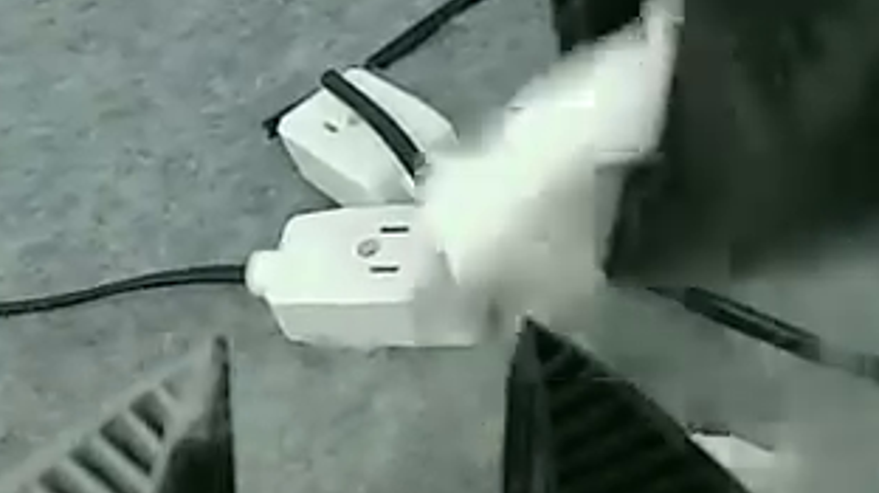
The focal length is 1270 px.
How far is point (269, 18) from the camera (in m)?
0.411
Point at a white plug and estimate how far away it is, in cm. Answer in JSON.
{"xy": [353, 277], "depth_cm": 29.3}
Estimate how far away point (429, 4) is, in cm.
39.4
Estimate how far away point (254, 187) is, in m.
0.353
